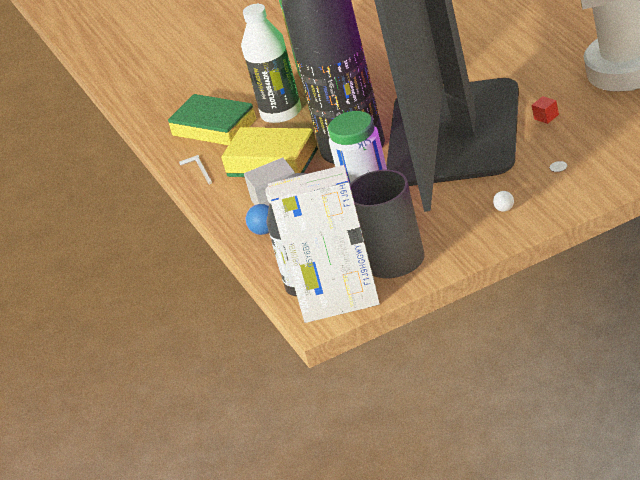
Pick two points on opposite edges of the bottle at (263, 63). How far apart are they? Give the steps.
Physical size ≈ 5.8 cm
Endpoints: (247, 68), (288, 57)
Apparent size = √((288 − 247)² + (68 − 57)²) = 42 px
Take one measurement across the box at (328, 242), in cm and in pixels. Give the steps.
Physical size ≈ 9.3 cm
Endpoints: (286, 253), (361, 234)
Apparent size = √((361 − 286)² + (253 − 234)²) = 77 px
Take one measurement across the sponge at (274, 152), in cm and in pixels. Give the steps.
Physical size ≈ 12.1 cm
Endpoints: (224, 152), (315, 152)
Apparent size = 315 − 224 = 91 px
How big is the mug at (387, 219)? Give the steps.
Physical size ≈ 13.1 cm
Endpoints: (375, 171), (402, 275)
Apparent size = √((402 − 375)² + (275 − 171)²) = 107 px
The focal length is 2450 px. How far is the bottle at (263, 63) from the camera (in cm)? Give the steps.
Depth = focal length × physical size ÷ apparent size = 2450 × 5.8 ÷ 42 = 338.3 cm
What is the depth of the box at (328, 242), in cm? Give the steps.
Depth = focal length × physical size ÷ apparent size = 2450 × 9.3 ÷ 77 = 295.9 cm
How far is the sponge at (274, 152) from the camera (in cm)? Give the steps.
Depth = focal length × physical size ÷ apparent size = 2450 × 12.1 ÷ 91 = 325.8 cm
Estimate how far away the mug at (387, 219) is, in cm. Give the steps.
Depth = focal length × physical size ÷ apparent size = 2450 × 13.1 ÷ 107 = 300.0 cm
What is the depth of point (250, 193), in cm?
320.2
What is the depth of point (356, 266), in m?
2.935
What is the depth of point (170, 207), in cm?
493.4
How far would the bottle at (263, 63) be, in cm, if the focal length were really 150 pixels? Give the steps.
Depth = focal length × physical size ÷ apparent size = 150 × 5.8 ÷ 42 = 20.7 cm
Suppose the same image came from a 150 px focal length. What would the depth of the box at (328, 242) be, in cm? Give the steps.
Depth = focal length × physical size ÷ apparent size = 150 × 9.3 ÷ 77 = 18.1 cm
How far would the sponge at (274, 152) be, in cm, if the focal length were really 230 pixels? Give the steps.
Depth = focal length × physical size ÷ apparent size = 230 × 12.1 ÷ 91 = 30.6 cm
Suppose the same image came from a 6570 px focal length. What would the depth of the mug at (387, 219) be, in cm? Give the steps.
Depth = focal length × physical size ÷ apparent size = 6570 × 13.1 ÷ 107 = 804.4 cm
